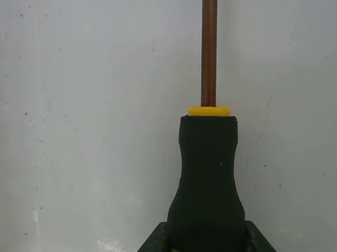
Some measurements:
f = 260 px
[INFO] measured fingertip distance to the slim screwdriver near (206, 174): 3.2 centimetres
